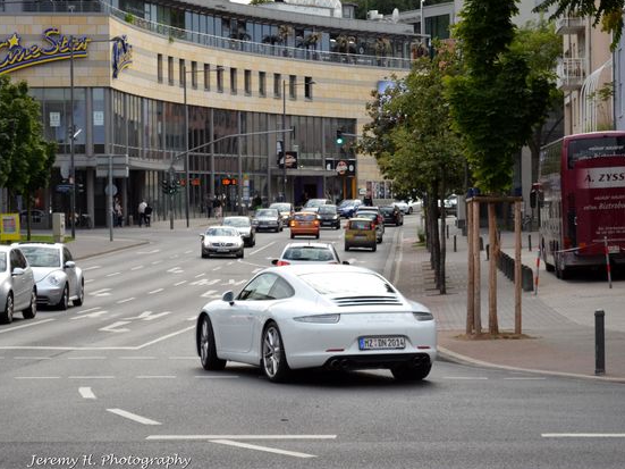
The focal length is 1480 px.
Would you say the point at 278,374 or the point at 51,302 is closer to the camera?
the point at 278,374

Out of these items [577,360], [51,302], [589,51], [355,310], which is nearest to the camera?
[355,310]

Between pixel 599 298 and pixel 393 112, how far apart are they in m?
20.2

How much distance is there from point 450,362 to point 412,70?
28.8m

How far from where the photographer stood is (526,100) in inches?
982

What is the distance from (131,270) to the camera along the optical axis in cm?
5554

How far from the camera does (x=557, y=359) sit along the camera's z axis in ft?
66.5

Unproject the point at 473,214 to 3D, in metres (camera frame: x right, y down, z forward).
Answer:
(2.76, -0.35, 25.38)

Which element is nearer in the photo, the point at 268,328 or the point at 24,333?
the point at 268,328

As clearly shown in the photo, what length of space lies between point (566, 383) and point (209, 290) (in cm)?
2800

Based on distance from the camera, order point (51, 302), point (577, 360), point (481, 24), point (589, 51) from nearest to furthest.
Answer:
1. point (577, 360)
2. point (481, 24)
3. point (51, 302)
4. point (589, 51)

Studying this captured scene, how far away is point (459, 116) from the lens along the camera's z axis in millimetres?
25018

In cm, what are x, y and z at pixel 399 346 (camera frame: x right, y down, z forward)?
(96, 123, 1626)

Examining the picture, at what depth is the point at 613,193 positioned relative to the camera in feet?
132

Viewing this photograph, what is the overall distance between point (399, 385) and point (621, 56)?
4138 cm

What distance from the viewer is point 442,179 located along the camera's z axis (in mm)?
44168

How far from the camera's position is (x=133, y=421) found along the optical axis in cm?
1326

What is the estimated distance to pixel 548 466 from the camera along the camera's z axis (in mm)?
10524

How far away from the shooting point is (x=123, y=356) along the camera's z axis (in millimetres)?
22171

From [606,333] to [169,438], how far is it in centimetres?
1423

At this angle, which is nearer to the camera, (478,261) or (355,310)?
(355,310)

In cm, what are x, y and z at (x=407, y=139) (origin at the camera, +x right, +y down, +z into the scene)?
(286, -286, 4452)

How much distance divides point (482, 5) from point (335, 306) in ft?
32.3
